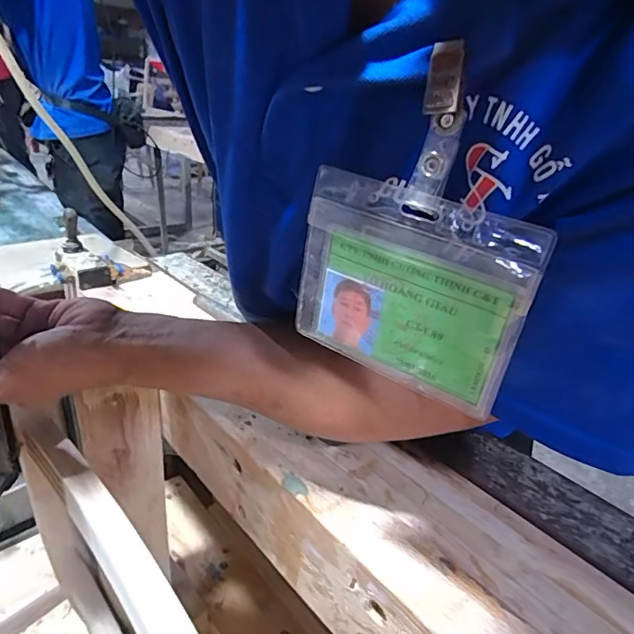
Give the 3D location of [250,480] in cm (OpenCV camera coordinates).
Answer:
(-5.3, 13.1, 38.6)

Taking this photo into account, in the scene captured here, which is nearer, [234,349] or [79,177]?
[234,349]

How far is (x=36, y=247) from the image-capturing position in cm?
86.1

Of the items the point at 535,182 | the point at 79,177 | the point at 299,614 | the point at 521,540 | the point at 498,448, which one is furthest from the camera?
the point at 79,177

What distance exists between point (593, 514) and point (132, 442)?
0.42 meters

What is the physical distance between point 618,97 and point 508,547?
0.28 metres

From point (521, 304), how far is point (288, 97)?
12.5cm

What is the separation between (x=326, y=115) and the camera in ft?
0.66

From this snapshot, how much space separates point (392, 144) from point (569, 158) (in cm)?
6.8

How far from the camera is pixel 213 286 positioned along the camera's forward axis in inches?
26.79

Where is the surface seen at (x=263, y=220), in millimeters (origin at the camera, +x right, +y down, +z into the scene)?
(-29, -52, 257)

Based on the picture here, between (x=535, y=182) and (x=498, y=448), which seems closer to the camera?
(x=535, y=182)

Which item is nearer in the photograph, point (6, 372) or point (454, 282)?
point (454, 282)

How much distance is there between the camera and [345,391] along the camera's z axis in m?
0.30

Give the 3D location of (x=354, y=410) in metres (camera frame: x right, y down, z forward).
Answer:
(0.023, 0.058, 0.297)

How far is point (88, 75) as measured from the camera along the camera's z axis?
4.158ft

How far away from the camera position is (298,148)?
215mm

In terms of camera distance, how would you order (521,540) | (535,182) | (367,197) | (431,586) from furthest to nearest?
(521,540) → (431,586) → (367,197) → (535,182)

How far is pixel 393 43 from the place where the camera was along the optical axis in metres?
0.17

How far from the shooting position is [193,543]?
743 millimetres

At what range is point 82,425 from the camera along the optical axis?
44.7 cm

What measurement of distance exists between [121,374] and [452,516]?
9.95 inches

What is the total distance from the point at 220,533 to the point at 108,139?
113.1cm
